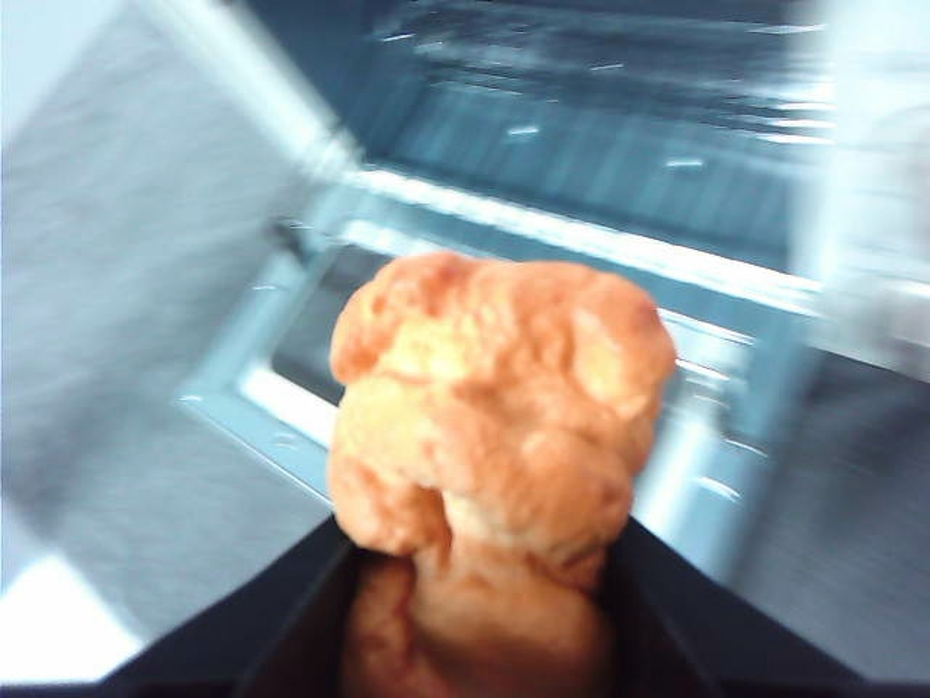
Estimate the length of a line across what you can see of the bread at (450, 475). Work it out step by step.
True span ≈ 4.2 cm
Edge pixels: (328, 473), (634, 478)
Span in pixels = sqrt((634 - 328)^2 + (478 - 473)^2) = 306 px
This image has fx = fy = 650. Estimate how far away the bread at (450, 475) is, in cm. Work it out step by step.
Distance from the camera = focal length * true span / span in pixels = 650 * 4.2 / 306 = 8.9 cm
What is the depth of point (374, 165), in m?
0.40
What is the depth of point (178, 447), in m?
0.42
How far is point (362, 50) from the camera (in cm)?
39.1
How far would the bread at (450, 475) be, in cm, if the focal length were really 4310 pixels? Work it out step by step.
Distance from the camera = focal length * true span / span in pixels = 4310 * 4.2 / 306 = 59.2 cm
